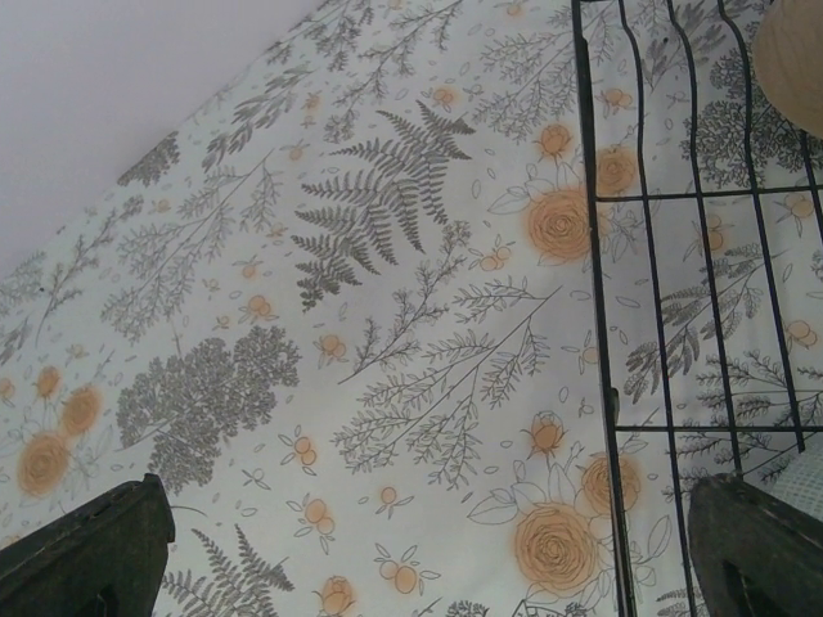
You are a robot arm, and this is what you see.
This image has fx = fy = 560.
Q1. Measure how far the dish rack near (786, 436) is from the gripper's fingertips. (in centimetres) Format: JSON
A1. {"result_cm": 24.0}

